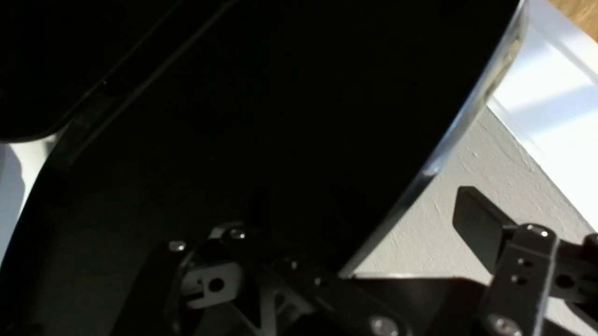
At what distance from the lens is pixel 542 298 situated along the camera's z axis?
0.079 metres

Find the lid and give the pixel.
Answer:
(303, 117)

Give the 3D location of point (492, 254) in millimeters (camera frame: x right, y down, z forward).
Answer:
(73, 33, 131)

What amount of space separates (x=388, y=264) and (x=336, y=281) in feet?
1.530

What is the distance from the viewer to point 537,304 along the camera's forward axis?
0.076 metres

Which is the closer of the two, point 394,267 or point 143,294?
point 143,294

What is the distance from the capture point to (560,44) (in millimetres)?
882

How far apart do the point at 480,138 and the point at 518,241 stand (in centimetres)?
46.0

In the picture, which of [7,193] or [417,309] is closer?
[417,309]

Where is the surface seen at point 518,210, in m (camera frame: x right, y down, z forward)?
(0.305, 0.058, 0.480)

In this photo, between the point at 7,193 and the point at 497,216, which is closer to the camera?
the point at 497,216

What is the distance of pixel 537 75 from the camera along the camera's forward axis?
844 mm

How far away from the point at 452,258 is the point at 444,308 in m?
0.455

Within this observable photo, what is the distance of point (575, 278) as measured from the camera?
0.113 metres

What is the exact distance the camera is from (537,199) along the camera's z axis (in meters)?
0.478

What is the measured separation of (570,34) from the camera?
0.897 meters

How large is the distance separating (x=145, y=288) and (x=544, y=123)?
0.934m

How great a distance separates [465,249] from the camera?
487mm
